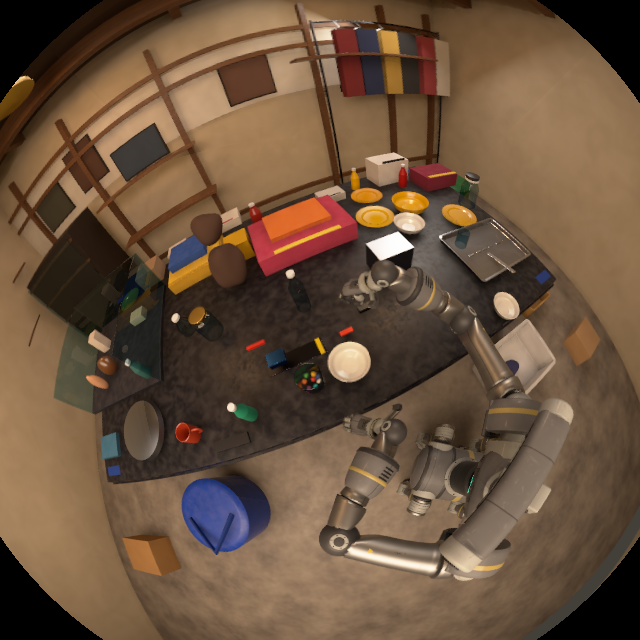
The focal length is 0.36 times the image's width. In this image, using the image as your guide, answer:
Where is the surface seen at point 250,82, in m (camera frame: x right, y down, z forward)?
(-0.731, -2.496, 1.450)

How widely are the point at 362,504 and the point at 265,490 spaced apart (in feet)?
4.465

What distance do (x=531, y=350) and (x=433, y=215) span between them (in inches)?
56.15

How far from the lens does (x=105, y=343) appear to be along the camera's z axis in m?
1.245

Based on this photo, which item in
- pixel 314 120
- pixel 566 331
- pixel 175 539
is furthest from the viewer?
pixel 314 120

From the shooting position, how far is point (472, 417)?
135.2 centimetres

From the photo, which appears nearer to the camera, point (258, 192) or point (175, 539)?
point (175, 539)

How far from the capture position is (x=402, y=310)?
1.039 metres

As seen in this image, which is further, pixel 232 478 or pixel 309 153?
pixel 309 153

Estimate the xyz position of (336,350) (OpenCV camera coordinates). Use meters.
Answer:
(0.068, 0.126, 0.956)

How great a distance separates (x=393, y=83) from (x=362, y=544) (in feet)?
11.298

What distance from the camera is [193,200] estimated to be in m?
2.048

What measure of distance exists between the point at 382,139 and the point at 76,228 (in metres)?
3.977

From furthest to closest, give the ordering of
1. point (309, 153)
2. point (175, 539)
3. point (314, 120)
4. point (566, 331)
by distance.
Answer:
point (309, 153) > point (314, 120) > point (566, 331) > point (175, 539)

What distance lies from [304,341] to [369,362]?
317mm

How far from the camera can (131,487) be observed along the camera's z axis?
1.395 metres

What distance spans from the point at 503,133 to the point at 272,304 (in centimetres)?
340.5

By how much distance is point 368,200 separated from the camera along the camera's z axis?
1539mm

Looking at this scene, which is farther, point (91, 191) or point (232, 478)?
point (91, 191)

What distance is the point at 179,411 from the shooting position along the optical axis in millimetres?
970

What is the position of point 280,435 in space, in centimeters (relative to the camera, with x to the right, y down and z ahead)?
(-15.9, 46.5, 85.1)

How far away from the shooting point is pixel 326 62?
1.462 metres

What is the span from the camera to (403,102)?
6.849ft
